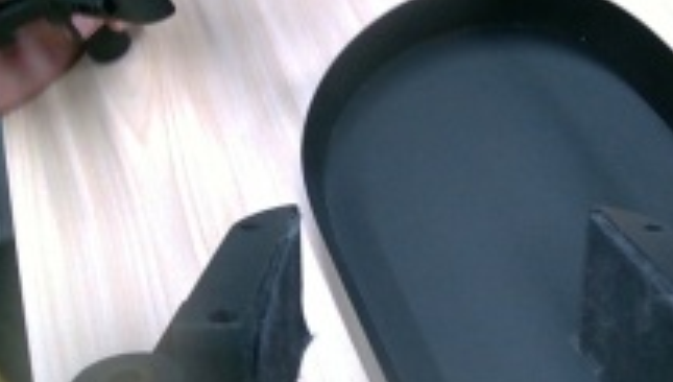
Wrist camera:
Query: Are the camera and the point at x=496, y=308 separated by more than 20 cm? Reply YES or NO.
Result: YES.
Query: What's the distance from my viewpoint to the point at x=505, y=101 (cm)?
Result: 29.7 cm.
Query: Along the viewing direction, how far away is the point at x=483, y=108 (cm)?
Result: 29.8 cm.
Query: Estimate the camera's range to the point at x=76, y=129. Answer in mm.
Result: 345 mm.
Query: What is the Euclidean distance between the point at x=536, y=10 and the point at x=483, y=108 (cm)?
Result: 4.9 cm.
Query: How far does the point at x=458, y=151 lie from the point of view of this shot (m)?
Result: 0.290 m.
